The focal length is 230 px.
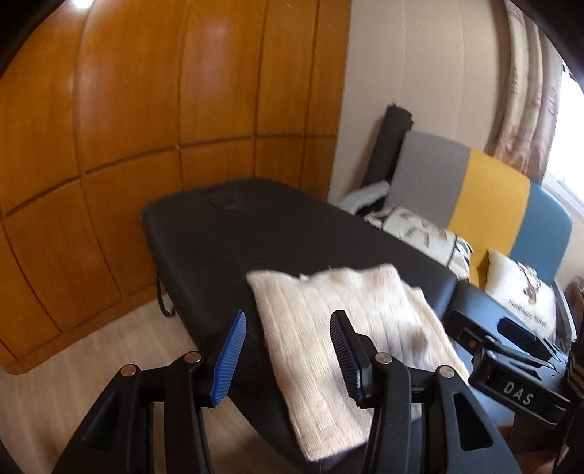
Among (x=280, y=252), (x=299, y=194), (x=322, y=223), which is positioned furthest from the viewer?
(x=299, y=194)

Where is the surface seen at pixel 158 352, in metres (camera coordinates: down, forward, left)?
(0.395, 0.720, 0.516)

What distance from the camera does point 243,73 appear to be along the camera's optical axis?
0.738 meters

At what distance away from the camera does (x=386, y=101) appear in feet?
3.795

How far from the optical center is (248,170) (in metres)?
1.046

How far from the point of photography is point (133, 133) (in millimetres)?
553

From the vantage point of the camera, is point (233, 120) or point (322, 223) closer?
point (322, 223)

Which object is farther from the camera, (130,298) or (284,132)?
(284,132)

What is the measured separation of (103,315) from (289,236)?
0.884 meters

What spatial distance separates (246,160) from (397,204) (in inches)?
33.40

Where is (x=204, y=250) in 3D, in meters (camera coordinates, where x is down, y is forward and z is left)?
(-0.004, 0.459, 0.179)

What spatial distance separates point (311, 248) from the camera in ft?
1.638

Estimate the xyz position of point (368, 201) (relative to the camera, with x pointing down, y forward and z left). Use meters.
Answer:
(-0.232, 0.959, -0.365)

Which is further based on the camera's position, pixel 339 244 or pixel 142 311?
pixel 142 311

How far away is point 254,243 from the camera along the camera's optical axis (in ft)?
1.630

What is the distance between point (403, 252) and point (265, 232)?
0.349m

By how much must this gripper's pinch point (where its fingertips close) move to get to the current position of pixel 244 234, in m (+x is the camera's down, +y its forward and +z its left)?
(-0.076, 0.391, 0.103)

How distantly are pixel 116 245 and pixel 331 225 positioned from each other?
0.779 meters

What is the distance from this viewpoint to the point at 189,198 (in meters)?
0.667

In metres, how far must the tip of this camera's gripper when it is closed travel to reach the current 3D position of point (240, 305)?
0.239

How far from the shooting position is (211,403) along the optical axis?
63 mm

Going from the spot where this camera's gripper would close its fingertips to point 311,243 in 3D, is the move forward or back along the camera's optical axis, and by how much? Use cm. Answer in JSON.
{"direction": "forward", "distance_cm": 38.4}

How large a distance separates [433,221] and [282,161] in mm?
898

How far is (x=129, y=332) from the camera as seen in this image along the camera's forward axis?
2.473 feet

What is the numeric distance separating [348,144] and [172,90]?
1.276 m

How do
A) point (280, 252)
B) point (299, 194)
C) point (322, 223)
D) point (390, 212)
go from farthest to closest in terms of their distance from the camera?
point (390, 212) > point (299, 194) > point (322, 223) > point (280, 252)

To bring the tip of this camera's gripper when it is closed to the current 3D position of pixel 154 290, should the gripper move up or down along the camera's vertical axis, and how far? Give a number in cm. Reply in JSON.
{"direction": "down", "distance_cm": 13.8}
